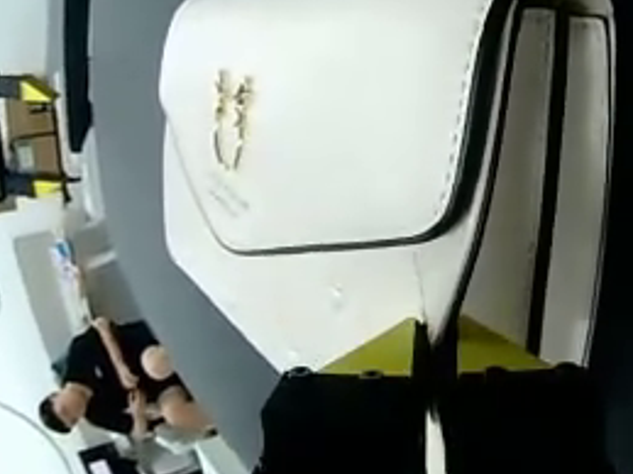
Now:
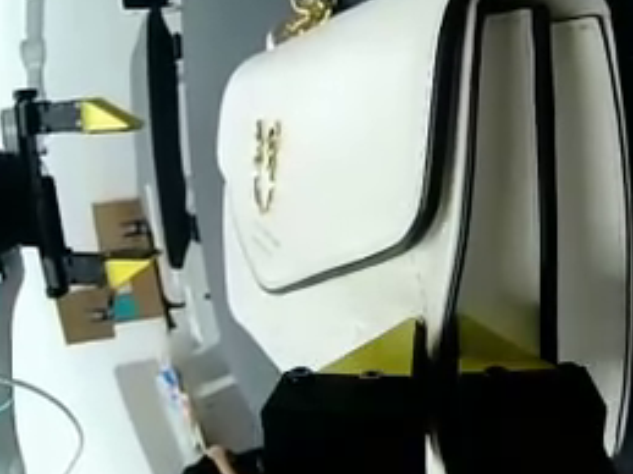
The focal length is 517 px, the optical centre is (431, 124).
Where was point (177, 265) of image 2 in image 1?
[76, 149]
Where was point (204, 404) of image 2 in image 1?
[92, 277]
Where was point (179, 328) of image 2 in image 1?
[74, 202]
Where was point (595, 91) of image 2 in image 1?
moved
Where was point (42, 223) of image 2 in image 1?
out of view
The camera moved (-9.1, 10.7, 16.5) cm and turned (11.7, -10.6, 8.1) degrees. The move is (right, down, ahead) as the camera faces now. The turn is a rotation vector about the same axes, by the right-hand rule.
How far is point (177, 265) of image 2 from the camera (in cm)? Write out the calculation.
In image 1: (76, 149)
Lens distortion: too large to triangulate
Depth ~ 122.8 cm
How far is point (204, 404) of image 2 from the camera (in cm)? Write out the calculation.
In image 1: (92, 277)
Lens distortion: too large to triangulate
Depth ~ 220.3 cm
